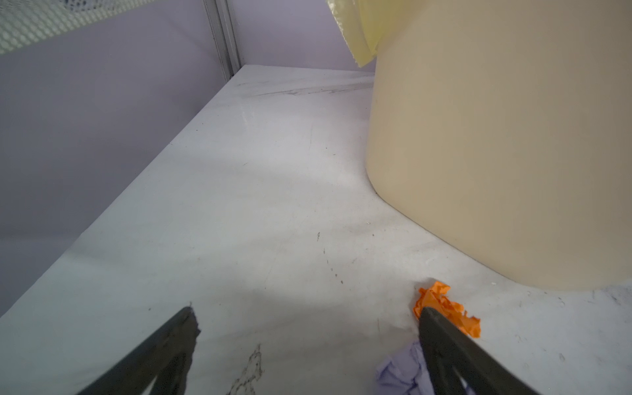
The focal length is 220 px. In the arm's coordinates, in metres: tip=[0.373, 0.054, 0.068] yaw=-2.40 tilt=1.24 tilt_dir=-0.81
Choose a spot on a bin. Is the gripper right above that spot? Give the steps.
Bin: pixel (495, 137)
Going straight down, the gripper lands at: (313, 353)
Offset right in the image ≈ 0.090 m
Offset up in the image ≈ 0.060 m
Image right, in the arm's axes = (cos(yaw), sin(yaw)) = (cos(-2.40), sin(-2.40)) = (-0.737, -0.675)
Image up, in the arm's axes = (-sin(yaw), cos(yaw)) = (0.675, -0.737)
Move = offset right · image right + offset up · image up = 0.090 · (-0.737, -0.675) + 0.060 · (0.675, -0.737) = (-0.026, -0.105) m
Target = tip + move = (0.373, 0.054) + (-0.026, -0.105) = (0.347, -0.051) m
Distance to move = √((-0.026)² + (-0.105)²) = 0.108 m
Lined up (within 0.02 m)? 0.108 ≥ 0.02, so no
